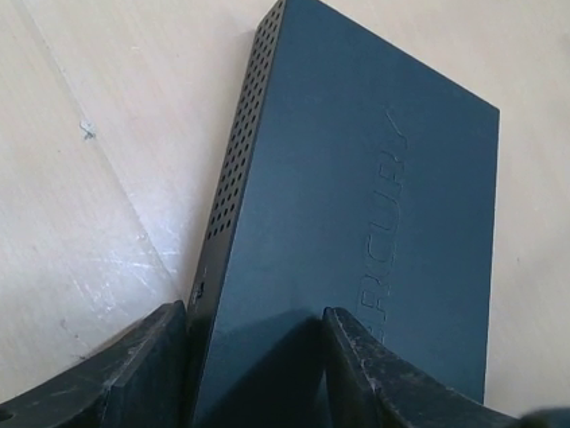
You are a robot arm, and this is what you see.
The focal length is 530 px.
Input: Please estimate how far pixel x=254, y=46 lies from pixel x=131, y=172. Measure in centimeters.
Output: 6.4 centimeters
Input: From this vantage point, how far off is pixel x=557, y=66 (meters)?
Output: 0.292 meters
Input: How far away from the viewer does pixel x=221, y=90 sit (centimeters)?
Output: 18.3 centimeters
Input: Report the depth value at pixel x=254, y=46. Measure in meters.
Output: 0.187 meters
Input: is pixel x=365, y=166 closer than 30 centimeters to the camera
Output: yes
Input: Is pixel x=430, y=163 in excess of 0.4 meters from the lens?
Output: no
